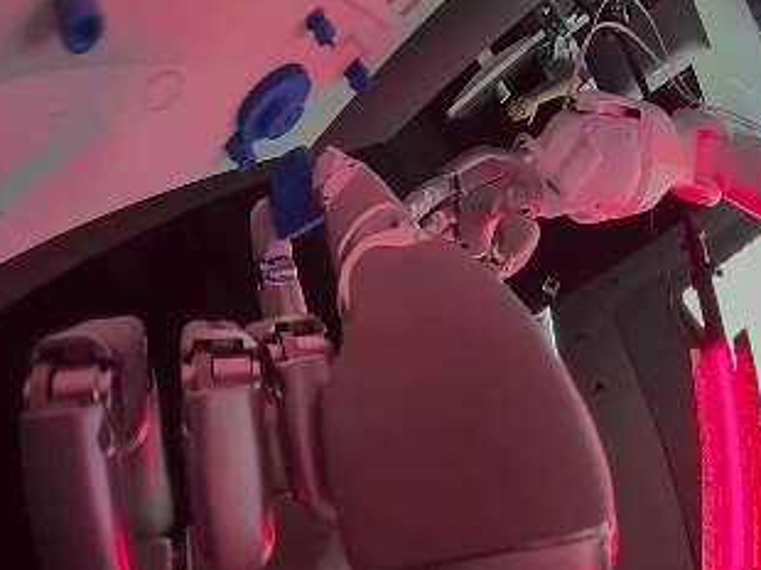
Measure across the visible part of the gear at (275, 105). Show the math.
Physical size ≈ 7.6 cm
Edge pixels: (228, 153), (308, 73)
Apparent size = √((308 − 228)² + (153 − 73)²) = 113 px
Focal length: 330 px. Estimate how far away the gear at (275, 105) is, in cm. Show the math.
Depth = focal length × physical size ÷ apparent size = 330 × 7.6 ÷ 113 = 22.2 cm
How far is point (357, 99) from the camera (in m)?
0.374
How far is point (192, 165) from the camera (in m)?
0.223
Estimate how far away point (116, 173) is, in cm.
15.7
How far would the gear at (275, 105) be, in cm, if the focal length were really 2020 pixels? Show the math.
Depth = focal length × physical size ÷ apparent size = 2020 × 7.6 ÷ 113 = 135.9 cm
